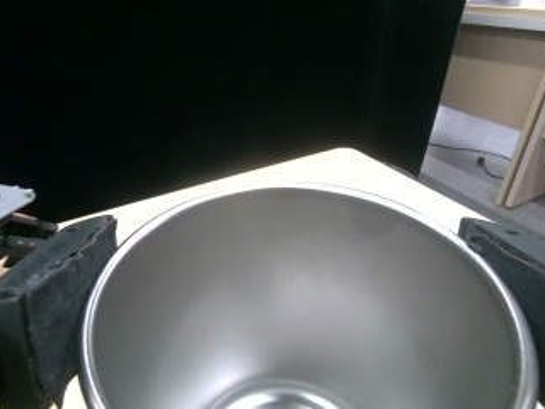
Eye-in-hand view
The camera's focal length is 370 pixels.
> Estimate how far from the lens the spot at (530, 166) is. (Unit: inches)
62.6 inches
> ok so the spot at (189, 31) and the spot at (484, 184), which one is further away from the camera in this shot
the spot at (484, 184)
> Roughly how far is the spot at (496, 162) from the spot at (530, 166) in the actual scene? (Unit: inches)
21.7 inches
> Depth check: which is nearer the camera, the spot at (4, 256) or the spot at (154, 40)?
the spot at (4, 256)
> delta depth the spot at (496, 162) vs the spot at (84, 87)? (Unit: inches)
55.7 inches
